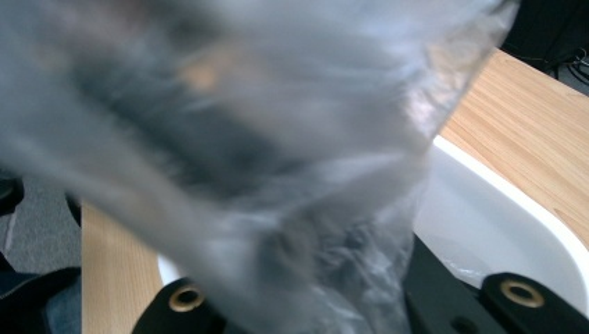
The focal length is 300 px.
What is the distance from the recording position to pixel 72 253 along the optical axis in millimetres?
1009

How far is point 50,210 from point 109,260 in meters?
1.124

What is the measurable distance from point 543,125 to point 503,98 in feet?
0.192

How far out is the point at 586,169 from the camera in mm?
309

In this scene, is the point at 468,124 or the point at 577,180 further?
the point at 468,124

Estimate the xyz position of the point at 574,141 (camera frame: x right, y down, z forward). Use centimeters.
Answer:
(31.2, -2.8, 33.4)

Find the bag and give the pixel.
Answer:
[243,139]

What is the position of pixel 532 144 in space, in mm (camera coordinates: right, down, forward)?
(266, -25, 334)

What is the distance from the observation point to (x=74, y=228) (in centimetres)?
106.9

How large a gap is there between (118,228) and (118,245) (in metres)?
0.019

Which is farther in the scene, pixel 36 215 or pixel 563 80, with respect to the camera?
pixel 563 80

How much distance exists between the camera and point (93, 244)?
287 mm

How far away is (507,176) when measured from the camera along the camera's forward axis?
0.309 meters

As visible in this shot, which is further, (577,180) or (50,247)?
(50,247)

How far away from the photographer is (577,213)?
0.913 feet

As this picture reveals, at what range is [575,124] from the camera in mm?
350

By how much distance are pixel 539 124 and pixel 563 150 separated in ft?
0.141

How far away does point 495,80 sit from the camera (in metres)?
0.411
